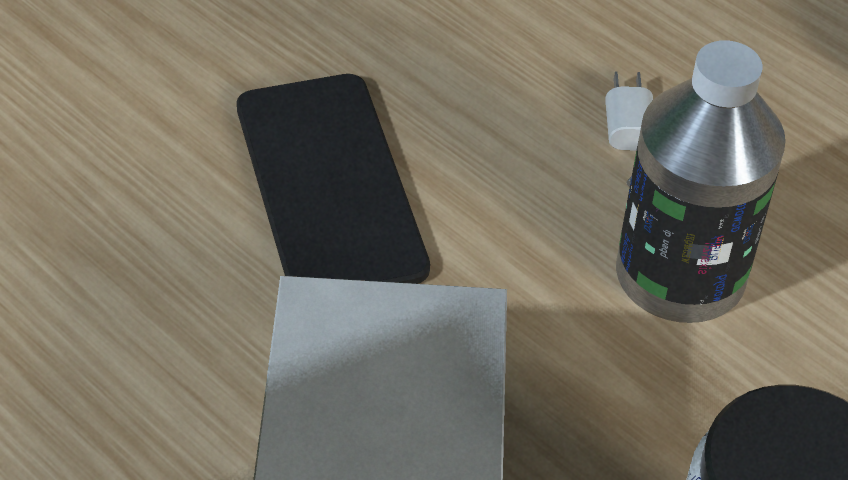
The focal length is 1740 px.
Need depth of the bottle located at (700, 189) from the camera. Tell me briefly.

Its depth is about 31.6 in.

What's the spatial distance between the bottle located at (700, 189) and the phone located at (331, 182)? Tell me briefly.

Estimated: 8.4 in.

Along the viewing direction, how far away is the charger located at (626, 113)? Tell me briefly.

37.2 in or so.

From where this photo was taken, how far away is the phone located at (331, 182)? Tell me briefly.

Roughly 36.2 in from the viewpoint.

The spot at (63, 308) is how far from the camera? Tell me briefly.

Estimated at 34.3 in.

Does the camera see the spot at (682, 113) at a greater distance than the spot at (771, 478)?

yep

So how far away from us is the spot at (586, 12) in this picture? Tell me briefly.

That's 40.3 in.

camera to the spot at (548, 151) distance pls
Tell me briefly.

Approximately 37.4 in.

